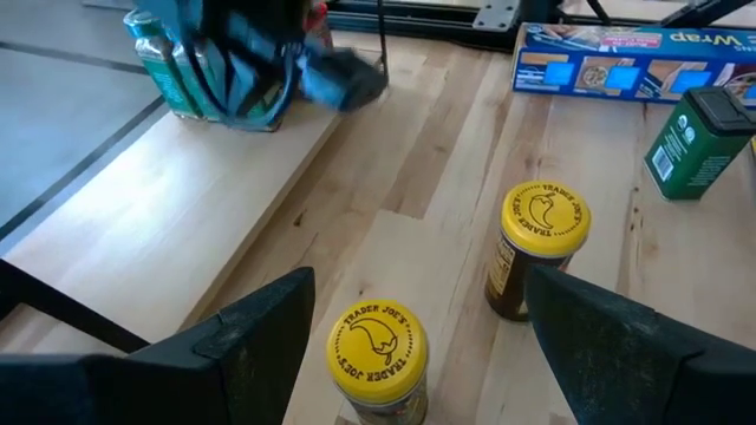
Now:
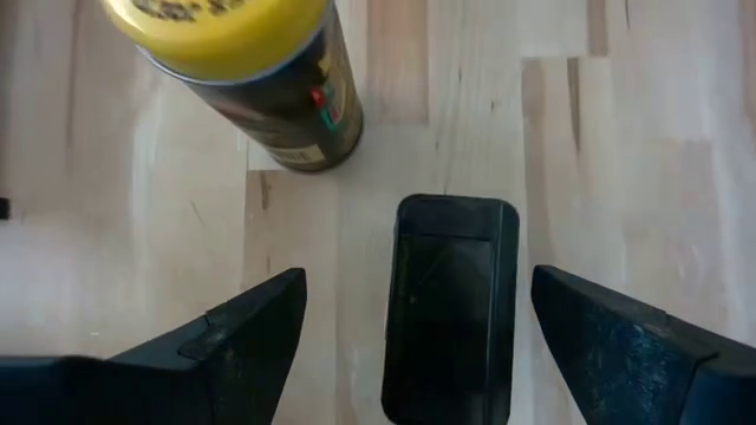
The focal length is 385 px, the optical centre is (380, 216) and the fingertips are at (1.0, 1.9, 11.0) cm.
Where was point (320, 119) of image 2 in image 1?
[397, 419]
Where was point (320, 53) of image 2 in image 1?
[408, 399]
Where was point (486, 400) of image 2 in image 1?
out of view
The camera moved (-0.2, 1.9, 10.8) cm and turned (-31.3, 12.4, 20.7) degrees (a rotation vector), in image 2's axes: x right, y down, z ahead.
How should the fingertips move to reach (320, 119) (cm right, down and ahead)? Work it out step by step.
Same point in image 1: (397, 419)
Lens distortion: small
Corrected for the turn = (397, 419) rotated by (31.3, -12.4, -20.7) degrees = (343, 194)
Disparity in y = 194 - 119 = 75 px
Pixels from centre = 194 - 216 = -22 px
Depth = (focal length * move down - pixels from centre * move ahead) / disparity = (385 * 1.9 - (-22) * 10.8) / 75 = (731.5 - (-237.6)) / 75 = 969.1 / 75 = 12.9 cm
Right of the camera = (x - centre x) * depth / focal length = (320 - 380) * 12.9 / 385 = -2.0 cm
Down from the camera = (y - centre y) * depth / focal length = (119 - 216) * 12.9 / 385 = -3.3 cm
From the fingertips = (right, down, depth) - fingertips = (-2.0, -3.3, 12.9) - (1.0, 1.9, 11.0) = (-3.0, -5.2, 1.9) cm
Between the fingers? no
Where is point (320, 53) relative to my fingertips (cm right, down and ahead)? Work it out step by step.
Same point in image 1: (408, 399)
Lens distortion: small
Corrected for the turn = (408, 399) rotated by (31.3, -12.4, -20.7) degrees = (346, 175)
Disparity in y = 175 - 53 = 122 px
Pixels from centre = 175 - 216 = -41 px
Depth = (focal length * move down - pixels from centre * move ahead) / disparity = (385 * 1.9 - (-41) * 10.8) / 122 = (731.5 - (-442.8)) / 122 = 1174.3 / 122 = 9.6 cm
Right of the camera = (x - centre x) * depth / focal length = (320 - 380) * 9.6 / 385 = -1.5 cm
Down from the camera = (y - centre y) * depth / focal length = (53 - 216) * 9.6 / 385 = -4.1 cm
From the fingertips = (right, down, depth) - fingertips = (-1.5, -4.1, 9.6) - (1.0, 1.9, 11.0) = (-2.5, -6.0, -1.4) cm
Between the fingers? no
